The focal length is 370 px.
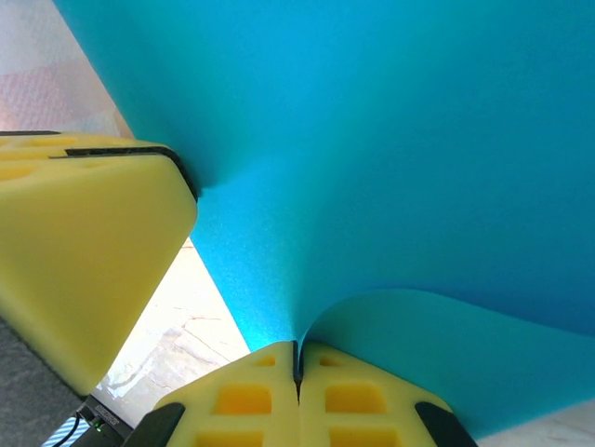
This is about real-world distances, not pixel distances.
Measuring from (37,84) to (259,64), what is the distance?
8.4 centimetres

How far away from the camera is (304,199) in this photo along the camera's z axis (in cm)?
6.5

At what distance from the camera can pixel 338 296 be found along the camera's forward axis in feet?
0.238

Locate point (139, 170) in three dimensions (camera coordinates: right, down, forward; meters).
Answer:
(-0.026, -0.009, 0.062)

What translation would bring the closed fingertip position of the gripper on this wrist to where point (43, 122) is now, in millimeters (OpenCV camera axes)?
(-81, -68, 22)

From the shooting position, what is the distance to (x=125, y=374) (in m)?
0.245

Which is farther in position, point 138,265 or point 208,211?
point 208,211

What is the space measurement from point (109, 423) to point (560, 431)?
447 mm

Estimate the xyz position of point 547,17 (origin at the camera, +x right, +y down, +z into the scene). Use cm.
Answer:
(2.5, -2.0, 3.5)

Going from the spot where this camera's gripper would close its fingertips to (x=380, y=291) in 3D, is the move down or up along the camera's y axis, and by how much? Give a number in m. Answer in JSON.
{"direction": "up", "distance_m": 0.023}

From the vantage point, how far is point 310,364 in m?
0.077

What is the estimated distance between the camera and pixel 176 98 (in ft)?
0.232

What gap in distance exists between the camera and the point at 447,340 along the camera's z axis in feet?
0.199

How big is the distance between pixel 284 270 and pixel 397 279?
0.026 meters

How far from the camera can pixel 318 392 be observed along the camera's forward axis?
67 mm

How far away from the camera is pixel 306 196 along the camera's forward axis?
0.064 meters

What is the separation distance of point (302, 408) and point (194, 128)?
0.055m

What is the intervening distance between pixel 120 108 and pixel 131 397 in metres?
0.266

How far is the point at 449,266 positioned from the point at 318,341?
0.041 meters

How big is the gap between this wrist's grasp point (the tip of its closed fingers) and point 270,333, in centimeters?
1.1

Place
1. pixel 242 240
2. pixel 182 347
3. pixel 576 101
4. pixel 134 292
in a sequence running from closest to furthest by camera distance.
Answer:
pixel 576 101, pixel 134 292, pixel 242 240, pixel 182 347

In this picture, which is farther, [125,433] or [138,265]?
[125,433]

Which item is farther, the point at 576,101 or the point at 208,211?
the point at 208,211

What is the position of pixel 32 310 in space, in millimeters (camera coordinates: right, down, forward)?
(-34, 11, 48)

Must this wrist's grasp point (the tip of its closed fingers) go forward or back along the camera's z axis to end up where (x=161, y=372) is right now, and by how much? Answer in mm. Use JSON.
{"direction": "forward", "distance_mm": 96}

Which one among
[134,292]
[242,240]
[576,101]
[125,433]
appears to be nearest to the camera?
[576,101]

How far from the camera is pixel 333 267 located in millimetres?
69
